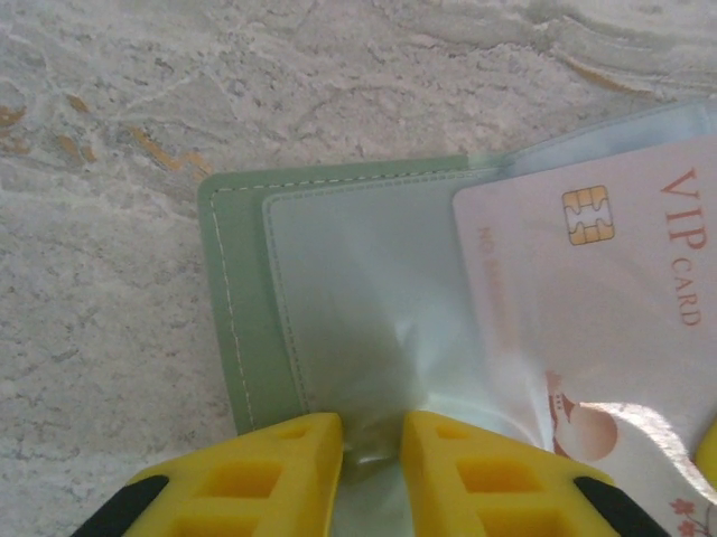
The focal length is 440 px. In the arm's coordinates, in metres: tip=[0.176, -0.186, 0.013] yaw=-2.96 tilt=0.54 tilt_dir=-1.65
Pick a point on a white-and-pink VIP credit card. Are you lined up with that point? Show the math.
White-and-pink VIP credit card: pixel (611, 302)
Where the gripper would land: (369, 432)
Error right in the image ~ 0.052 m
Error up in the image ~ 0.028 m
Image right, in the arm's axes = (cos(yaw), sin(yaw)) = (cos(-2.96), sin(-2.96)) = (-0.984, -0.181)
Image up, in the arm's axes = (-sin(yaw), cos(yaw)) = (0.181, -0.984)
Move = error right * image right + error up * image up = 0.052 * (-0.984, -0.181) + 0.028 * (0.181, -0.984) = (-0.046, -0.037) m
Goal = tip + move = (0.176, -0.186) + (-0.046, -0.037) = (0.130, -0.223) m
Length of the move = sqrt((-0.046)**2 + (-0.037)**2) = 0.059 m
Lined up (within 0.02 m)? 0.059 >= 0.02, so no
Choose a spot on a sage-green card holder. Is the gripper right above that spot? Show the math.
Sage-green card holder: pixel (241, 337)
Where the gripper would land: (369, 432)
Error right in the image ~ -0.027 m
Error up in the image ~ 0.021 m
Image right, in the arm's axes = (cos(yaw), sin(yaw)) = (cos(-2.96), sin(-2.96)) = (-0.984, -0.181)
Image up, in the arm's axes = (-sin(yaw), cos(yaw)) = (0.181, -0.984)
Move = error right * image right + error up * image up = -0.027 * (-0.984, -0.181) + 0.021 * (0.181, -0.984) = (0.030, -0.016) m
Goal = tip + move = (0.176, -0.186) + (0.030, -0.016) = (0.206, -0.202) m
Length of the move = sqrt(0.030**2 + (-0.016)**2) = 0.034 m
Lined up (within 0.02 m)? 0.034 >= 0.02, so no
